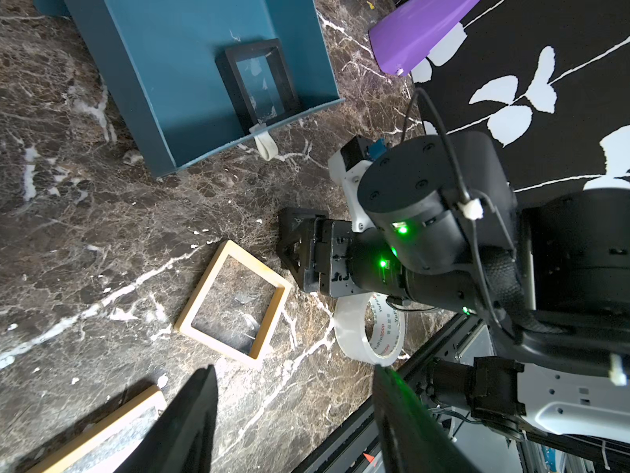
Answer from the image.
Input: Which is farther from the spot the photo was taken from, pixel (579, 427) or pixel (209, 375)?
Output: Pixel (579, 427)
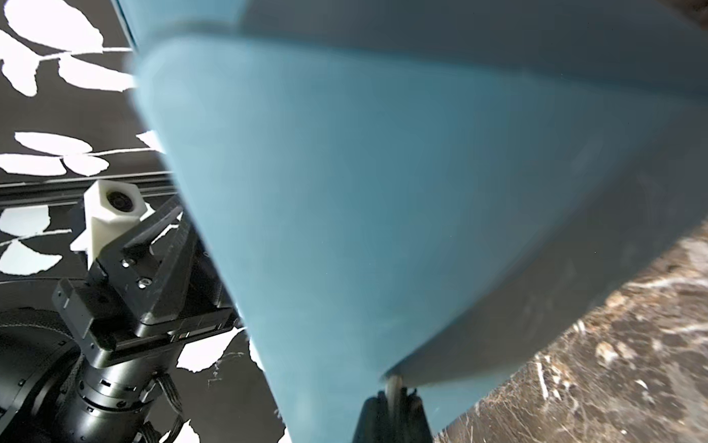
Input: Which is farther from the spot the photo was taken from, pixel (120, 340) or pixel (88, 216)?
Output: Pixel (88, 216)
